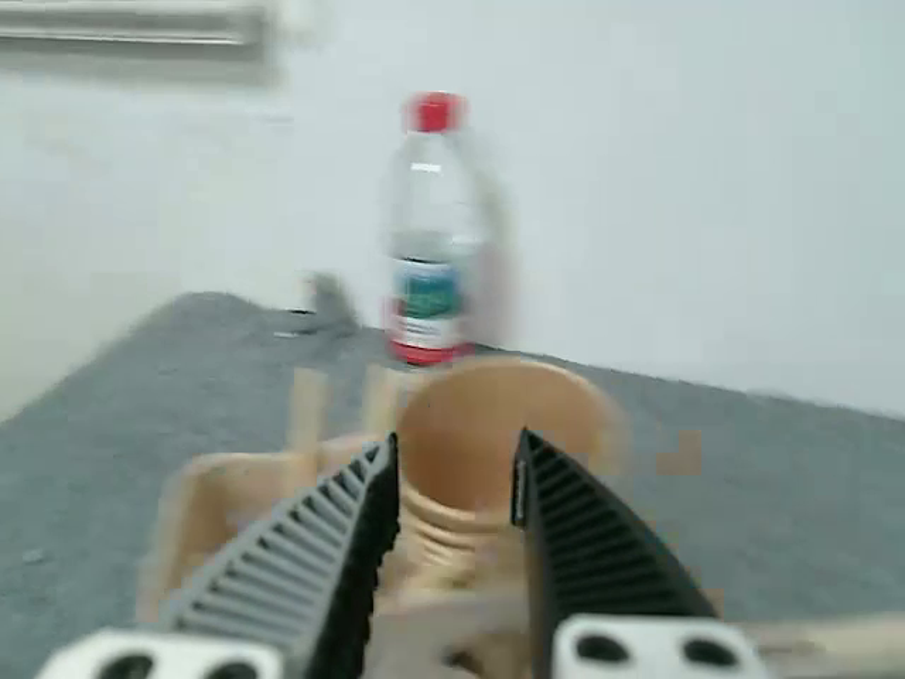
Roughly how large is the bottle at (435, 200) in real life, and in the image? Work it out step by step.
True size ≈ 18.9 cm
Edges: (431, 364), (439, 93)
Size in pixels = √((439 − 431)² + (364 − 93)²) = 271 px
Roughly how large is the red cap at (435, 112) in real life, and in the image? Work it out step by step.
True size ≈ 3.0 cm
Edges: (413, 112), (461, 112)
Size in pixels = 461 − 413 = 48 px
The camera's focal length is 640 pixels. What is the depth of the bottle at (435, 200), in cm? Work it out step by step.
Distance = focal length × true size / size in pixels = 640 × 18.9 / 271 = 44.6 cm
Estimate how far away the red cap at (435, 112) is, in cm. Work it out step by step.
Distance = focal length × true size / size in pixels = 640 × 3.0 / 48 = 40.0 cm
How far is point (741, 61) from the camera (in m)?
0.40
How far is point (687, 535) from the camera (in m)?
0.39
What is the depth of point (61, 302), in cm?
71.3
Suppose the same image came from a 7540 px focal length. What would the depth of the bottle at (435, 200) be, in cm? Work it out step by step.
Distance = focal length × true size / size in pixels = 7540 × 18.9 / 271 = 525.9 cm
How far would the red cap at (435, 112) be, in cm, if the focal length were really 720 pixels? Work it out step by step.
Distance = focal length × true size / size in pixels = 720 × 3.0 / 48 = 45.0 cm
